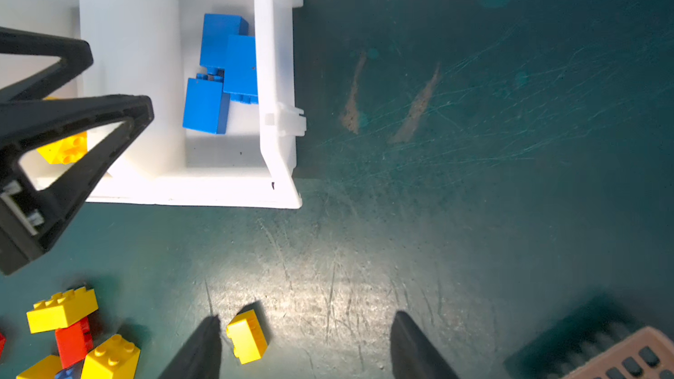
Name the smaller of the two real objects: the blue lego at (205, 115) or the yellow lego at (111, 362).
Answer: the blue lego
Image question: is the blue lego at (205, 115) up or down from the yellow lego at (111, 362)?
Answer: up
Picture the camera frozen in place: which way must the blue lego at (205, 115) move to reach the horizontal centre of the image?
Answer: right
